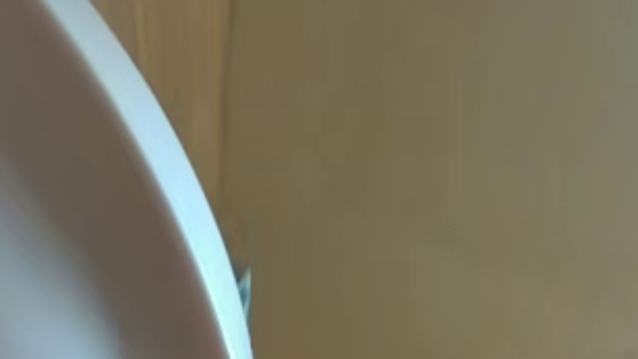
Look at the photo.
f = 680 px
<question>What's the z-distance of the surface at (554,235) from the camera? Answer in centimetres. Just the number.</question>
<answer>70.6</answer>
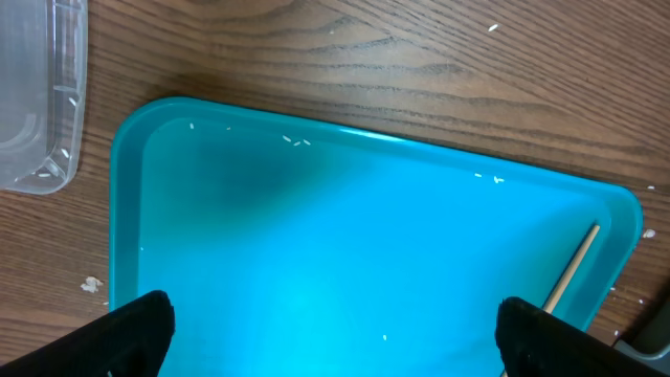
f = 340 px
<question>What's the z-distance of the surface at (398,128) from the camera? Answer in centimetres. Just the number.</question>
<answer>24.5</answer>
